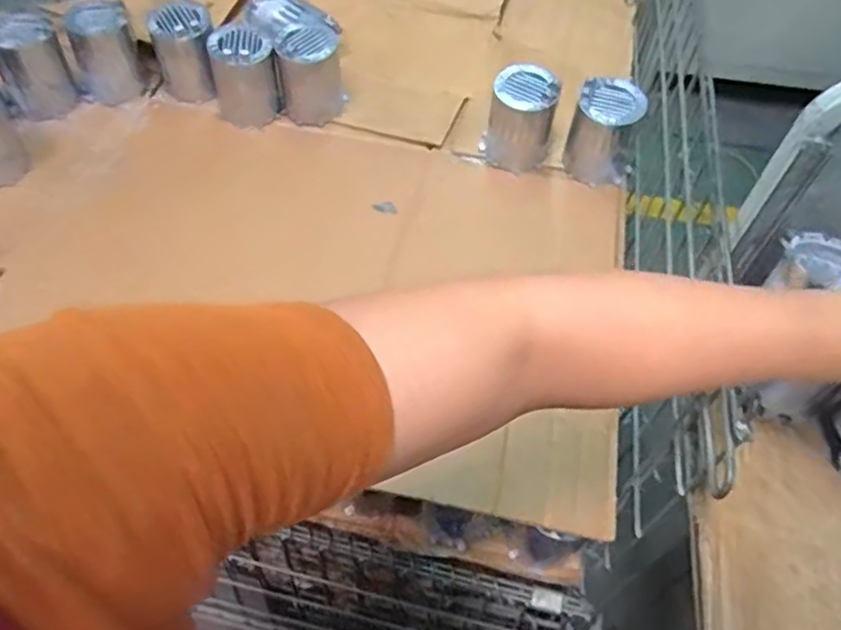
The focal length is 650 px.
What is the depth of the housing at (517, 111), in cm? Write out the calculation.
Edges: (533, 64), (507, 170)
Real size ≈ 15.5 cm
Apparent size = √((533 − 507)² + (170 − 64)²) = 109 px
Distance = focal length × real size / apparent size = 650 × 15.5 / 109 = 92.4 cm
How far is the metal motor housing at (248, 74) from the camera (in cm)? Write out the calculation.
Edges: (233, 21), (256, 127)
Real size ≈ 16.4 cm
Apparent size = √((256 − 233)² + (127 − 21)²) = 108 px
Distance = focal length × real size / apparent size = 650 × 16.4 / 108 = 98.7 cm
